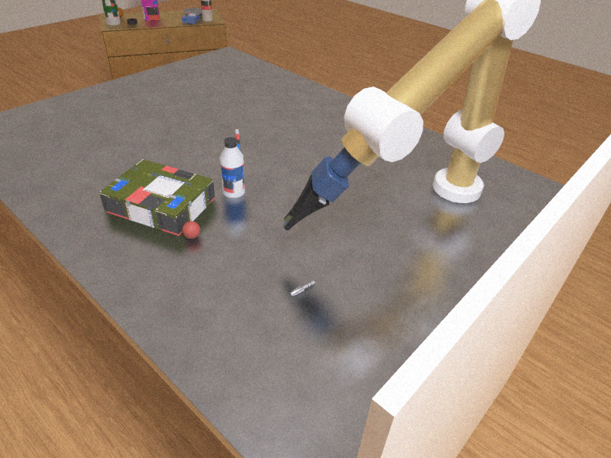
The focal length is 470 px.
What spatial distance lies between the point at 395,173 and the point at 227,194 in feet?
1.55

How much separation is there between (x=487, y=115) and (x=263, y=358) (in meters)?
0.74

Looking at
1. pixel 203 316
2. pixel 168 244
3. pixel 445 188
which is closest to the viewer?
pixel 203 316

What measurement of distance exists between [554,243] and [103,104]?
1.44 m

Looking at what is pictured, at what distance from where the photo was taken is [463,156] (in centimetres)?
116.6

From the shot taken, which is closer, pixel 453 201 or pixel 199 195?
pixel 199 195

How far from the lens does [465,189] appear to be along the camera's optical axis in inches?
47.63

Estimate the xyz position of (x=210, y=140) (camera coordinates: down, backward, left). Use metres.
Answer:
(-0.265, -1.408, 0.286)

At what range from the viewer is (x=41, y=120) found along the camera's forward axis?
4.774 ft

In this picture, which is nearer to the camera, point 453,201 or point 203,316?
point 203,316

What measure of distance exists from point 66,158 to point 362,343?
3.180ft

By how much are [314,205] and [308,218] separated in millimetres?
230

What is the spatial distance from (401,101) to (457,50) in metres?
0.16

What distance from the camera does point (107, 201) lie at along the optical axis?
1.10 m

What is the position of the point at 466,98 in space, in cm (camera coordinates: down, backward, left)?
(-30.3, -108.4, -37.4)

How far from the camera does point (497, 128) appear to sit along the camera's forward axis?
1.11 m

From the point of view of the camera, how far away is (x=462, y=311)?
1.371ft

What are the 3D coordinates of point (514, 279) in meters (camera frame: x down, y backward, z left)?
(0.052, -0.487, -0.218)

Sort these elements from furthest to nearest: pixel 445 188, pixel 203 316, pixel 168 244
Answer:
pixel 445 188, pixel 168 244, pixel 203 316

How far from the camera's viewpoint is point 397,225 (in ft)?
3.75

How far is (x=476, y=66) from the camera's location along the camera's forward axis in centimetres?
102.1

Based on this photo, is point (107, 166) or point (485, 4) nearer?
point (485, 4)

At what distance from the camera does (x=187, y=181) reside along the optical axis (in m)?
1.14
